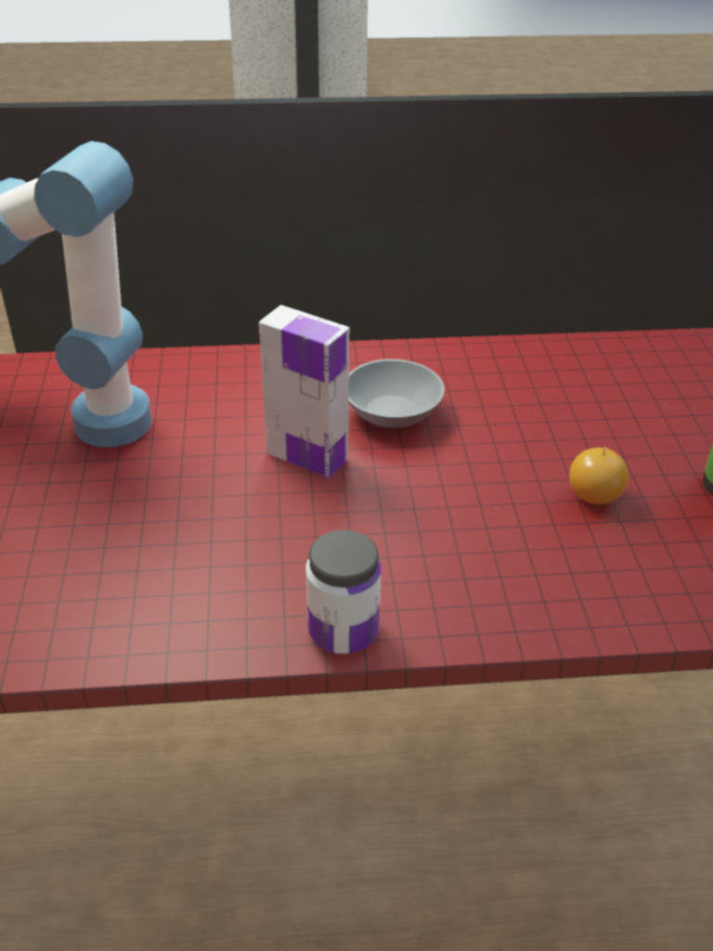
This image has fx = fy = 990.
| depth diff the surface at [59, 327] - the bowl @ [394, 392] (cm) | 38 |
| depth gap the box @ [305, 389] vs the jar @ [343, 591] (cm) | 19 |
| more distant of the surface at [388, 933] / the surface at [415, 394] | surface at [388, 933] |
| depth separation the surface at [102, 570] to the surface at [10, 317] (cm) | 60 |
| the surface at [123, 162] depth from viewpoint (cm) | 101 |
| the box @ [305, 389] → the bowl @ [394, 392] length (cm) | 21 |
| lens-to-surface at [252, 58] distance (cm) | 380 |
